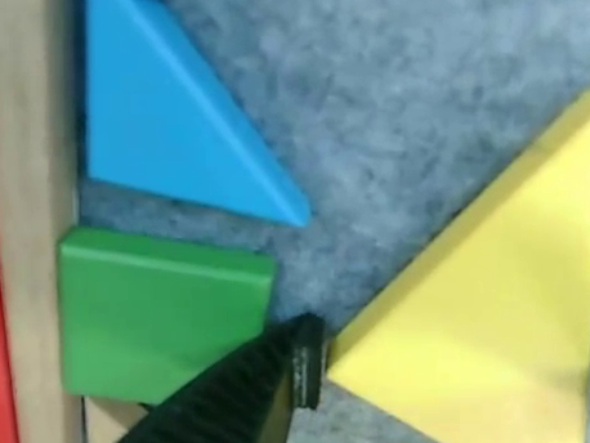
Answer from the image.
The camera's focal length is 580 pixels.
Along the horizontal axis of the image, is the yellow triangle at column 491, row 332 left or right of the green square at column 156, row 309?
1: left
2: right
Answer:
2: right
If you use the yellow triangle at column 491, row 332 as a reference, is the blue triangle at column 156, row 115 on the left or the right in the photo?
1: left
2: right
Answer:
1: left
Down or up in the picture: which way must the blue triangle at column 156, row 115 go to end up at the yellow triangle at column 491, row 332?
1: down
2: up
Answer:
1: down
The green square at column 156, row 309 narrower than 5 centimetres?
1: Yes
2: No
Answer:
1: Yes
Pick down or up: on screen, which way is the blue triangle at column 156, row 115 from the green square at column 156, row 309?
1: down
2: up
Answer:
2: up
